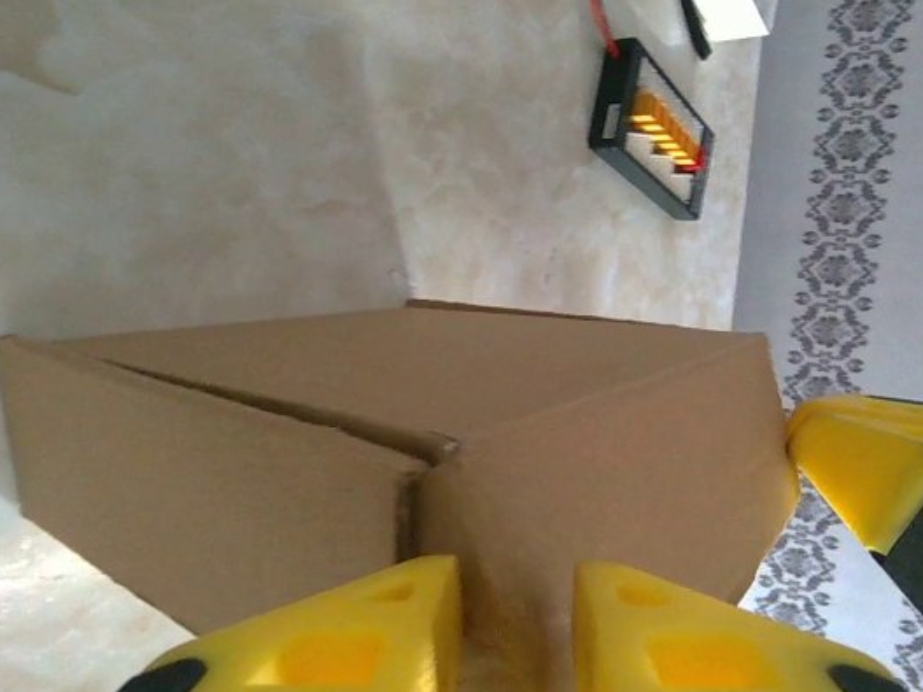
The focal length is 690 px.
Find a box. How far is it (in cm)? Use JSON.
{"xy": [244, 466], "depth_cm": 11.9}
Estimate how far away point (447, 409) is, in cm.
12.0
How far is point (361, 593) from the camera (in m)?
0.078
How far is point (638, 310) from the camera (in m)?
0.486
